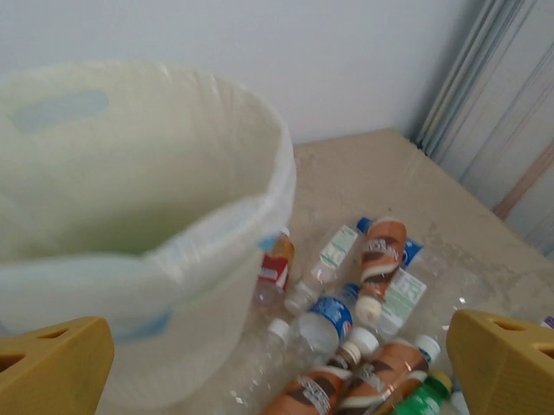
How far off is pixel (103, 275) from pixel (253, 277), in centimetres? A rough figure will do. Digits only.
14
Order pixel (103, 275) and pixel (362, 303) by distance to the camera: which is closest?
pixel (103, 275)
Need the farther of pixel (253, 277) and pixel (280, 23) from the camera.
pixel (280, 23)
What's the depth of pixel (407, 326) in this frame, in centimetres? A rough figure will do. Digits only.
49
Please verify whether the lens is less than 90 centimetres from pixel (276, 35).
Yes
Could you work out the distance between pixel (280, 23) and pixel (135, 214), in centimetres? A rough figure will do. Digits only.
41
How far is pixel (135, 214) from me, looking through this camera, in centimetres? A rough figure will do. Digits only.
43
